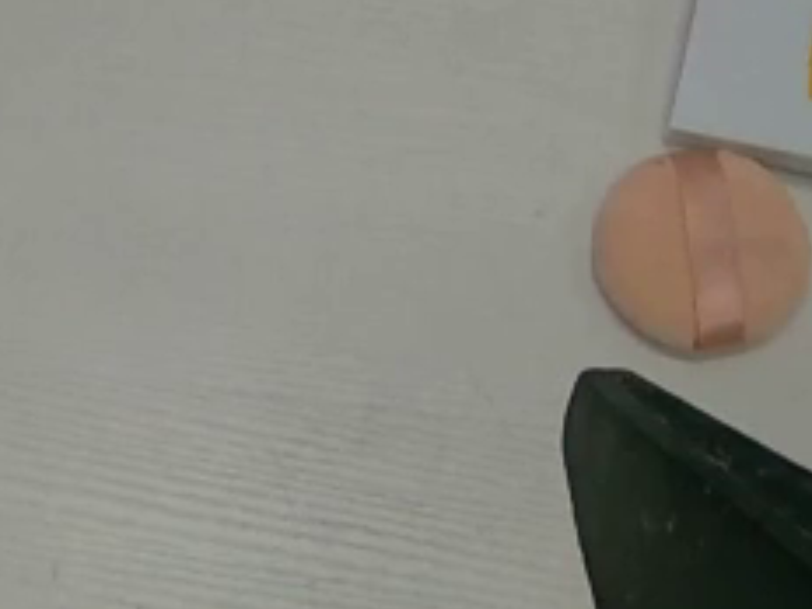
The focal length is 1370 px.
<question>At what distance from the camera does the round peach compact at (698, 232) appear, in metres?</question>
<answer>0.371 m</answer>
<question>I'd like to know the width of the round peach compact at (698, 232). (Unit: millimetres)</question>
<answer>59 mm</answer>
